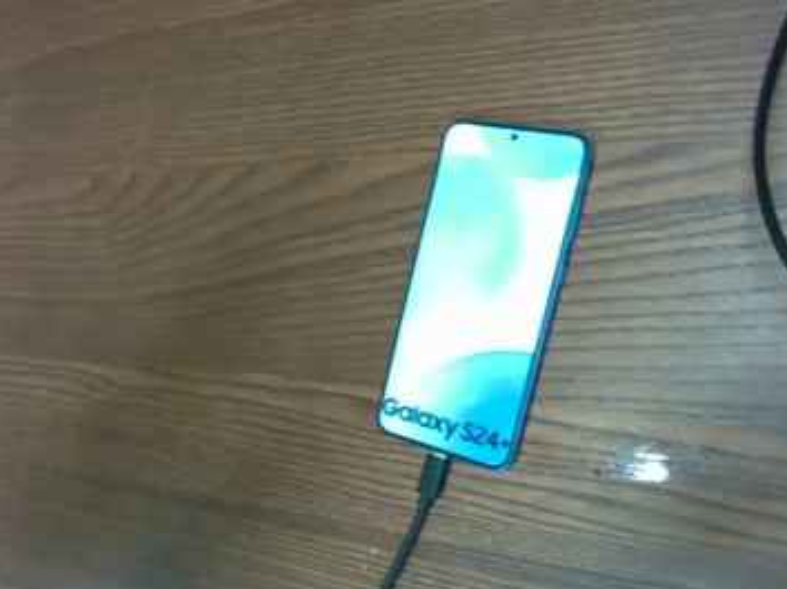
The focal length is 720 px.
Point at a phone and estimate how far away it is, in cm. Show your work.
Pixel: (512, 167)
Edges: (445, 452), (523, 127)
Apparent size = sqrt((523 - 445)**2 + (452 - 127)**2) = 334 px
Real size ~ 15.6 cm
Distance = focal length * real size / apparent size = 720 * 15.6 / 334 = 33.6 cm
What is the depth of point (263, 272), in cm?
40.6
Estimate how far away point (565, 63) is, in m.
0.333
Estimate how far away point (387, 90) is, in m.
0.373
